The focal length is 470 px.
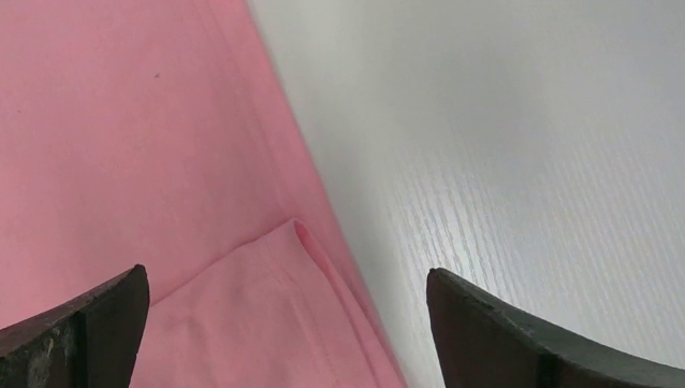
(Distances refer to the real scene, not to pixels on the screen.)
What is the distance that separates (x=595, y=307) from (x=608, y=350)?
15.5cm

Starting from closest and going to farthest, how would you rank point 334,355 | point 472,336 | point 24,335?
point 24,335, point 472,336, point 334,355

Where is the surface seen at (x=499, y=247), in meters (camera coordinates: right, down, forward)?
(0.073, 0.025, 0.225)

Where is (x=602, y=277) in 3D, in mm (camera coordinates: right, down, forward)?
(120, 39, 224)

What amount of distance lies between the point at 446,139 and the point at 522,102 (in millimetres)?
39

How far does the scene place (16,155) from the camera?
22.8 centimetres

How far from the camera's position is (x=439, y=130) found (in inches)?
9.00

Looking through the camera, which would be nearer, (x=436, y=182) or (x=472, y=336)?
(x=472, y=336)

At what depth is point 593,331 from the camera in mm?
223

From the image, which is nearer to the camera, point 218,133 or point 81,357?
point 81,357

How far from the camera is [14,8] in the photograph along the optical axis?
0.23 m

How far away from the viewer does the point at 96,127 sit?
22.9 cm

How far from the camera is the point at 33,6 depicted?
0.23 metres

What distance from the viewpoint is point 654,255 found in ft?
0.74

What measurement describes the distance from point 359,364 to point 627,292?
0.421 ft

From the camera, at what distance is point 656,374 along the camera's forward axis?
74mm

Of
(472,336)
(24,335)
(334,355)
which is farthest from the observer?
(334,355)

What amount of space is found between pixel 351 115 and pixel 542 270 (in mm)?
116

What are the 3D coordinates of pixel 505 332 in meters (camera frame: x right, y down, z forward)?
(0.033, 0.028, 0.097)

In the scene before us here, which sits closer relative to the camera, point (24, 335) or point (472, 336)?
point (24, 335)

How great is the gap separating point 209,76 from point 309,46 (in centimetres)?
5.2

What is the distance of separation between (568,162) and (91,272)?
0.785 feet

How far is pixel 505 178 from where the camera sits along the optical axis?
0.745 feet
